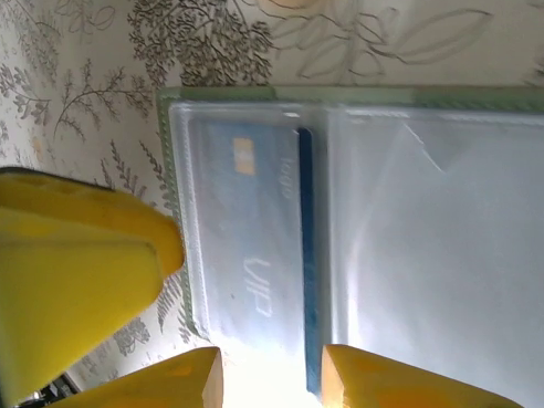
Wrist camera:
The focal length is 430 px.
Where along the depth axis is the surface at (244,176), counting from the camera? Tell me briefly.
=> 139 mm.
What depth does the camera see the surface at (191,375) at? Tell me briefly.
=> It's about 77 mm away.
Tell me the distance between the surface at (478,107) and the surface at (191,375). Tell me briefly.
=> About 77 mm, straight-line.
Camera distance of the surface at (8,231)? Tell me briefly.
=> Looks like 89 mm.
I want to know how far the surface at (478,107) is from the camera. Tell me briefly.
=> Roughly 89 mm.
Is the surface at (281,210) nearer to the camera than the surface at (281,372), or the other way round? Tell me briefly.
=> The surface at (281,210) is in front.
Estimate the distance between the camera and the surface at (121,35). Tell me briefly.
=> About 180 mm.
